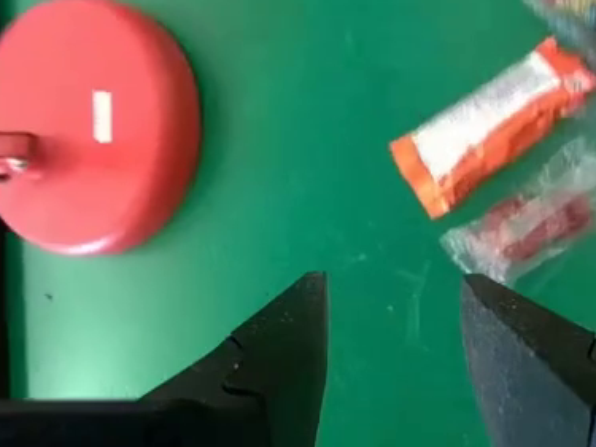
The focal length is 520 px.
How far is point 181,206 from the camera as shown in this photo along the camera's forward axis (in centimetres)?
29.6

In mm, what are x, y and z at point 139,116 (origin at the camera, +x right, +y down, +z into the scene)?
(-81, -55, 272)

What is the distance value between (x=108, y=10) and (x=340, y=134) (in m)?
0.14

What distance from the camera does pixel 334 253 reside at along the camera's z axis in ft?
0.84

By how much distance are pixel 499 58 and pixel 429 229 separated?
3.29 inches

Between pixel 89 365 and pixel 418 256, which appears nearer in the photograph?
pixel 418 256

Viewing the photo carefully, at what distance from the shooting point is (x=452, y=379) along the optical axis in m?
0.23

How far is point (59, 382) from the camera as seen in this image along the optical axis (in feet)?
1.12

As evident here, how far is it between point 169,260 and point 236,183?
0.201 feet

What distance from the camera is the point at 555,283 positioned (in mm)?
213

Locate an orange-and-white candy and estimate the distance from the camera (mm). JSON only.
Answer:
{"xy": [496, 124], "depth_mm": 205}

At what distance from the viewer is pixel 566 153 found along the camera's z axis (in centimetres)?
20.9

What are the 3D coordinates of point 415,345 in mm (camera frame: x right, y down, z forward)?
(56, 58, 242)

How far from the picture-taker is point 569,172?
0.21 meters

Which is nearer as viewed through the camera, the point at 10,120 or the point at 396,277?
the point at 396,277

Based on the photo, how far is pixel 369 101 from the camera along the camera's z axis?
24.6 centimetres

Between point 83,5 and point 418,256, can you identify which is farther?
point 83,5

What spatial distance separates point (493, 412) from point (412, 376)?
163mm
